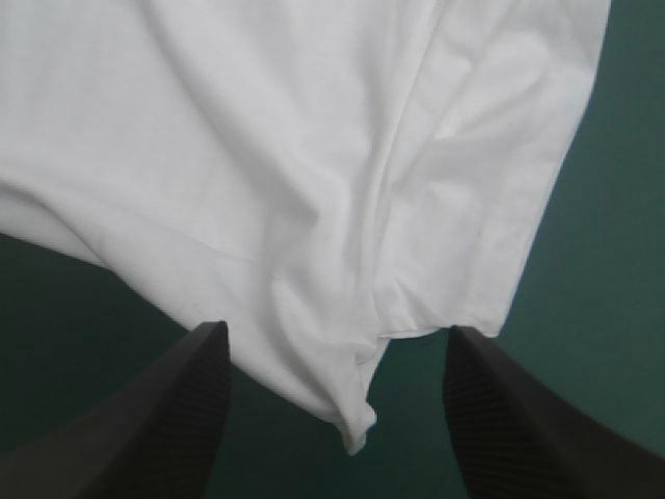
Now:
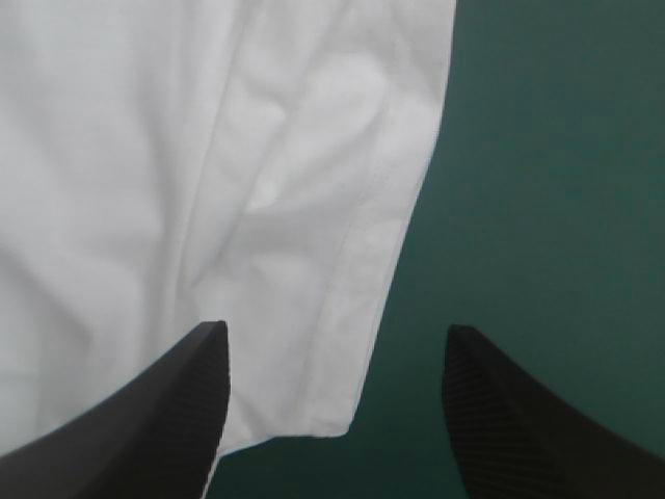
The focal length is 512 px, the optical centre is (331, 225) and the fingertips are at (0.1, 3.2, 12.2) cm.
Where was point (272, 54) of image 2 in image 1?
[467, 22]
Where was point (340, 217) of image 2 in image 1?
[504, 156]
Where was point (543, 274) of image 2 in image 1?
out of view
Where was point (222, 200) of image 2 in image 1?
[418, 127]
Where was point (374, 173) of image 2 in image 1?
[535, 121]
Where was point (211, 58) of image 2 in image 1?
[420, 23]
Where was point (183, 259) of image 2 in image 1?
[387, 167]
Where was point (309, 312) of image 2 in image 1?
[470, 232]
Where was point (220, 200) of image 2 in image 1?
[417, 127]
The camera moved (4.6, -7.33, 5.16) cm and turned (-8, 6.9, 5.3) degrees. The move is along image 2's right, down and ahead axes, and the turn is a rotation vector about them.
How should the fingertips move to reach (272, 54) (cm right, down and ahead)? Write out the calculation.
Same point in image 1: (467, 22)
Lens distortion: small
Corrected for the turn = (467, 22) rotated by (8, -6.9, -5.3) degrees = (386, -70)
Disparity in y = -70 - 54 = -124 px
Pixels from centre = -70 - 225 = -295 px
Depth = (focal length * move down - pixels from centre * move ahead) / disparity = (512 * (-7.33) - (-295) * 5.16) / (-124) = (-3752.96 - (-1522.2)) / (-124) = -2230.76 / (-124) = 18.0 cm
Right of the camera = (x - centre x) * depth / focal length = (272 - 331) * 18.0 / 512 = -2.1 cm
Down from the camera = (y - centre y) * depth / focal length = (54 - 225) * 18.0 / 512 = -6.0 cm
From the fingertips = (right, down, depth) - fingertips = (-2.1, -6.0, 18.0) - (0.1, 3.2, 12.2) = (-2.2, -9.2, 5.8) cm
Would closing now pinch that exact spot? no
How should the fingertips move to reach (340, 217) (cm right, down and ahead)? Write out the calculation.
Same point in image 1: (504, 156)
Lens distortion: small
Corrected for the turn = (504, 156) rotated by (8, -6.9, -5.3) degrees = (432, 72)
Disparity in y = 72 - 217 = -145 px
Pixels from centre = 72 - 225 = -153 px
Depth = (focal length * move down - pixels from centre * move ahead) / disparity = (512 * (-7.33) - (-153) * 5.16) / (-145) = (-3752.96 - (-789.48)) / (-145) = -2963.48 / (-145) = 20.4 cm
Right of the camera = (x - centre x) * depth / focal length = (340 - 331) * 20.4 / 512 = 0.4 cm
Down from the camera = (y - centre y) * depth / focal length = (217 - 225) * 20.4 / 512 = -0.3 cm
From the fingertips = (right, down, depth) - fingertips = (0.4, -0.3, 20.4) - (0.1, 3.2, 12.2) = (0.3, -3.5, 8.2) cm
Would closing now pinch that exact spot? no
